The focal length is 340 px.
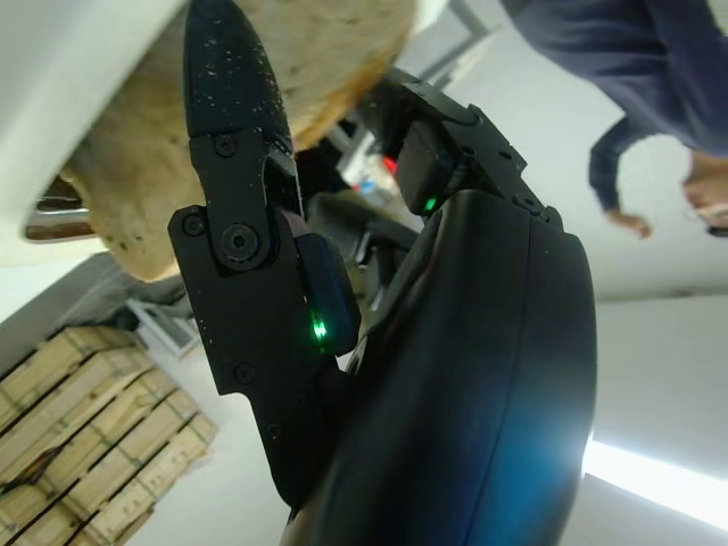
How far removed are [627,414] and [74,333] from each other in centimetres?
375.4

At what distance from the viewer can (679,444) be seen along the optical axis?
1.88m

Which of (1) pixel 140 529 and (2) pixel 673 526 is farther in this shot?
(1) pixel 140 529

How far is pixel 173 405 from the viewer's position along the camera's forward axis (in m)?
2.48

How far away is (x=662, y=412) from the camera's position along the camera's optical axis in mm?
2075

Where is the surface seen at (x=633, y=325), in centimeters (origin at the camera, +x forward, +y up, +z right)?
(267.9, -44.6, 219.4)

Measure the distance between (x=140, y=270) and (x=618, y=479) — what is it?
2.62 meters

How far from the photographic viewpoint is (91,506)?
210.2 centimetres

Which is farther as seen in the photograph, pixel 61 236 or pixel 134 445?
pixel 134 445

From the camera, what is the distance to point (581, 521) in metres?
1.90

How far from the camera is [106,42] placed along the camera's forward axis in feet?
0.28

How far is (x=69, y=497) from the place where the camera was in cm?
207.7

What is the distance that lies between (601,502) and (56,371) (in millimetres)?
3417

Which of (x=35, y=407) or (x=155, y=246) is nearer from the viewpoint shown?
(x=155, y=246)

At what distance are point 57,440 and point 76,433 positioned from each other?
0.365 ft

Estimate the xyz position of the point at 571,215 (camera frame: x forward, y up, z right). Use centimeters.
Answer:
(252.5, 39.7, 160.3)

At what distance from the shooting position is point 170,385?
250.9 centimetres

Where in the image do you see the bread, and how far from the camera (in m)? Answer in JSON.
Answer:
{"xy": [137, 216], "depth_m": 0.118}
